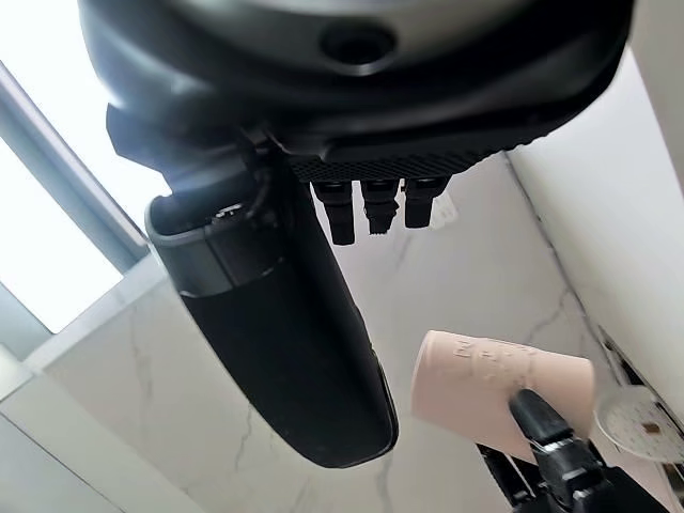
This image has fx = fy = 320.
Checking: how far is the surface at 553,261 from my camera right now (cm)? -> 71.9
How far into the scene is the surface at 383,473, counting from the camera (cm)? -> 108.2
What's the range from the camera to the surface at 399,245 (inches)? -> 30.9
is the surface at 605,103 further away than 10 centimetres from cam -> Yes.
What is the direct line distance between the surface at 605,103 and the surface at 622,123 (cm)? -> 2.3
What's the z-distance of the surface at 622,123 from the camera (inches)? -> 10.1
